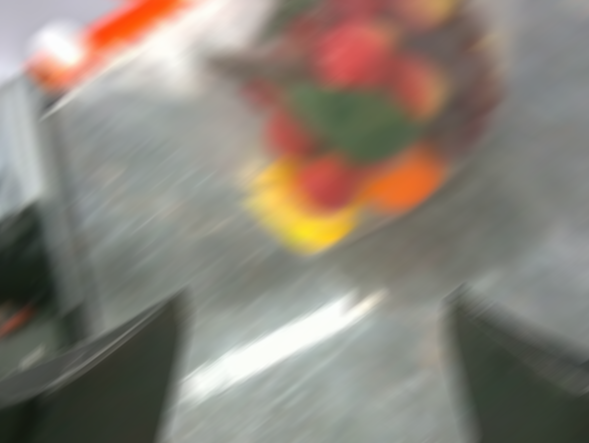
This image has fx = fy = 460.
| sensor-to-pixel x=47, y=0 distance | 0.594 meters |
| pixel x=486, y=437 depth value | 0.111 meters |
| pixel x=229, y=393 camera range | 0.416 meters |
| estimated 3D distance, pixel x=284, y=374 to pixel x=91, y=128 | 0.393 meters |
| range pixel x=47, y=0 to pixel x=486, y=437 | 0.682 meters |
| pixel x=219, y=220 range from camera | 0.482 meters |
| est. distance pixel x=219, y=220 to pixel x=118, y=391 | 0.385 meters |
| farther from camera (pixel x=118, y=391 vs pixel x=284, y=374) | pixel x=284, y=374 |
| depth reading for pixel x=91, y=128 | 0.586 meters |
